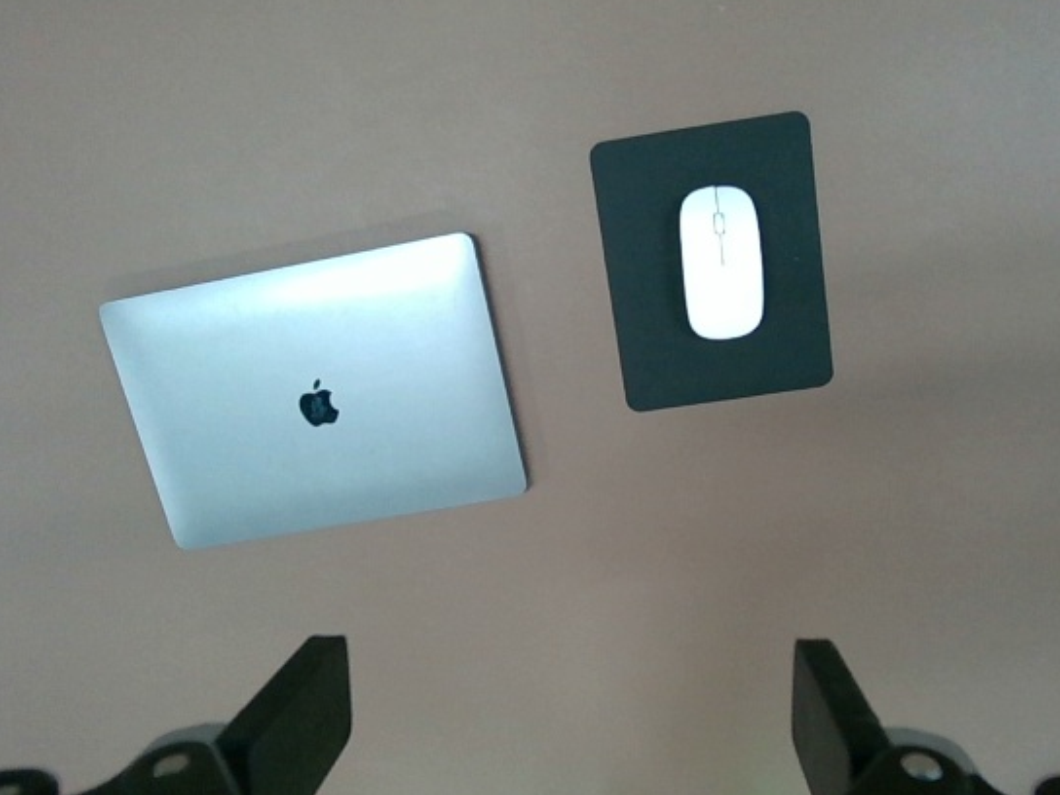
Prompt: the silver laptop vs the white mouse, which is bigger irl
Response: The silver laptop.

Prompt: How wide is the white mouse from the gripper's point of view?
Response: About 5.8 cm.

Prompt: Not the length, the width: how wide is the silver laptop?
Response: About 21.0 cm.

